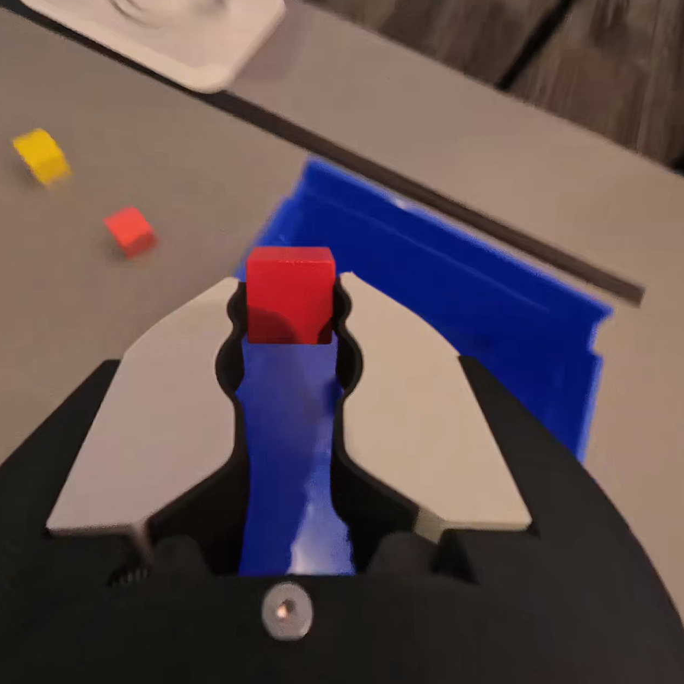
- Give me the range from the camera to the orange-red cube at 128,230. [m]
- 0.302 m
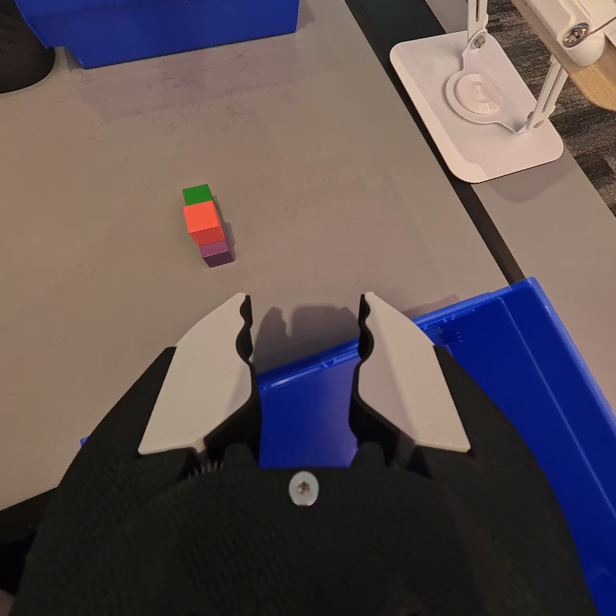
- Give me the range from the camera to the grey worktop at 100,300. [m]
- 0.244 m
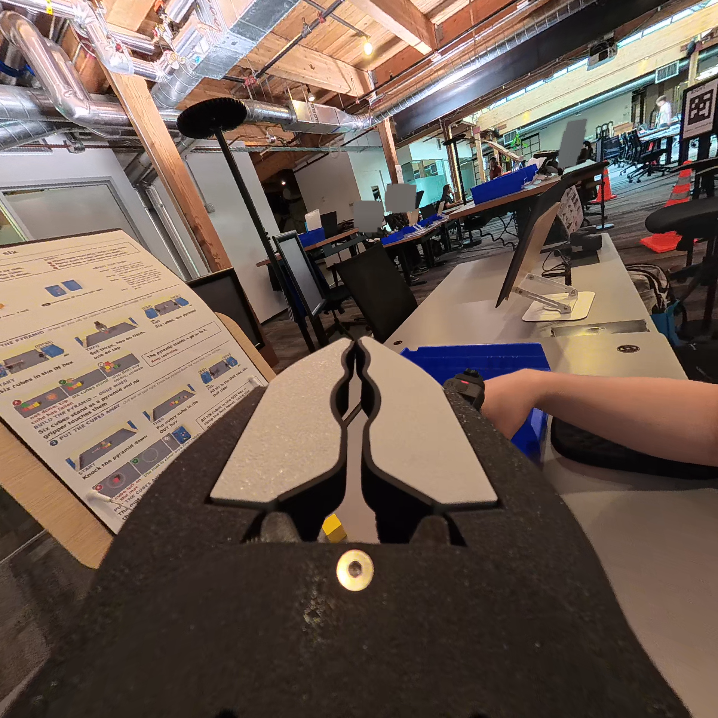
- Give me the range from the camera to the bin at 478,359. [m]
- 0.633 m
